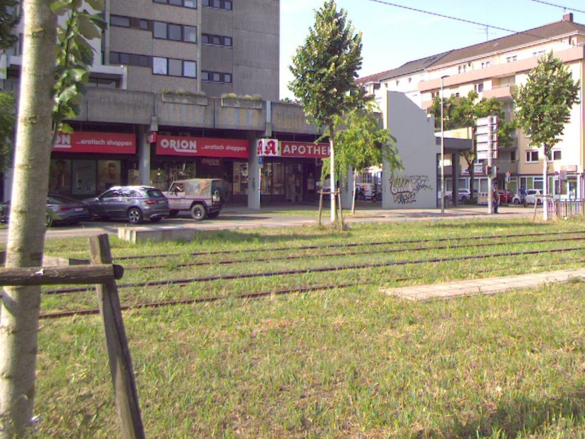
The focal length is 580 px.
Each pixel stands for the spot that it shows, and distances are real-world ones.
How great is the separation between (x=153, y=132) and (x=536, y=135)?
21.5 meters

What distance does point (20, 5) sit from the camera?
7.06ft

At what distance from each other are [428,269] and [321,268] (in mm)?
1734

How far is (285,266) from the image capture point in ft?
31.3

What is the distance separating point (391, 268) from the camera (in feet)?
30.9

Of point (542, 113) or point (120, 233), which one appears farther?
point (542, 113)

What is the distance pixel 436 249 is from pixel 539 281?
3.98 meters

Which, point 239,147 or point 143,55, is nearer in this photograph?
point 239,147

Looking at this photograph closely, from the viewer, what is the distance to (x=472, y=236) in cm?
1465

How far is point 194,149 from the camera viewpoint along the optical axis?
118 ft

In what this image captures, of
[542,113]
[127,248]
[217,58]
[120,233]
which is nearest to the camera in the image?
[127,248]

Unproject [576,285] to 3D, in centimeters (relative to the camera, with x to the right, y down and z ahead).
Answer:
(373, 83, 757)

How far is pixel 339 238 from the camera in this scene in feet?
45.8

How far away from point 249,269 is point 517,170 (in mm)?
61089

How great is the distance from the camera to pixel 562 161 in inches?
2311

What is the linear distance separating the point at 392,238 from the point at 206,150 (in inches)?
942

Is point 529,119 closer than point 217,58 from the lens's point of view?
Yes

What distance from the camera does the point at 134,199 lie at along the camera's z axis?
1064 inches

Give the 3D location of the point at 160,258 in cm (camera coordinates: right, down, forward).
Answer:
(-238, 66, 1069)

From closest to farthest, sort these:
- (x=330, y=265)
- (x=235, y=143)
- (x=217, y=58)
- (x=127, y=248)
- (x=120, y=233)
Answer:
(x=330, y=265) < (x=127, y=248) < (x=120, y=233) < (x=235, y=143) < (x=217, y=58)

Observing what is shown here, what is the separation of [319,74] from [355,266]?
29.5 feet

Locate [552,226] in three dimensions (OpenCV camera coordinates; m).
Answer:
(8.24, 0.22, 18.15)

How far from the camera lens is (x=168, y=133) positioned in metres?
35.0
